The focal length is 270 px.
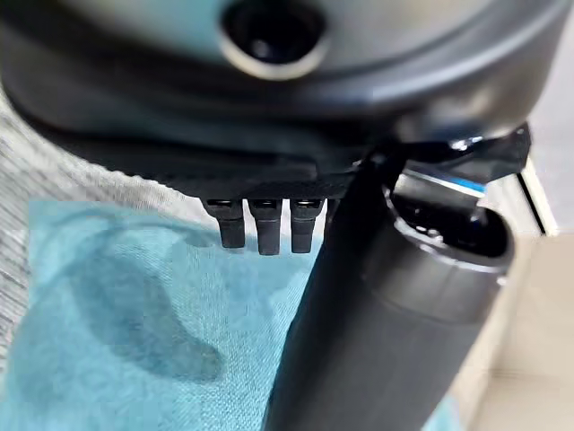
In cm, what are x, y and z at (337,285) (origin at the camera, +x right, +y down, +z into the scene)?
(1.0, 1.6, 7.5)

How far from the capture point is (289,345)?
0.09m

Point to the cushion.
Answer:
(134,314)

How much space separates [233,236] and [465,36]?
0.13 meters

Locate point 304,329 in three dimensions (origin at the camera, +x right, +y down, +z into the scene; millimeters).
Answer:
(1, 32, 84)

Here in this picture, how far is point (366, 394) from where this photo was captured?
0.243 ft

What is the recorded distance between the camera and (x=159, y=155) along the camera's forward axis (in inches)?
2.51

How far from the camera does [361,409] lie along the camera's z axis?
0.07 meters

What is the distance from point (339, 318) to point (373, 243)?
0.081ft

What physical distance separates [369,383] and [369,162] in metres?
0.06

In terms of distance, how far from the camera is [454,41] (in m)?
0.04

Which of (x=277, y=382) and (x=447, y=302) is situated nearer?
(x=447, y=302)

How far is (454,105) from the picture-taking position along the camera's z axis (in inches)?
2.10

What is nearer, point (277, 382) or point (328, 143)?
point (328, 143)

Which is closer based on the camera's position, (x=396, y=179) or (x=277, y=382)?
(x=396, y=179)

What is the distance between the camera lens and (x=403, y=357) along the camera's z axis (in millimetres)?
70

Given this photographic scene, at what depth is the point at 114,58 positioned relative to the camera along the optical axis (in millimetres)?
47

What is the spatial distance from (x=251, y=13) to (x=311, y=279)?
0.07 m
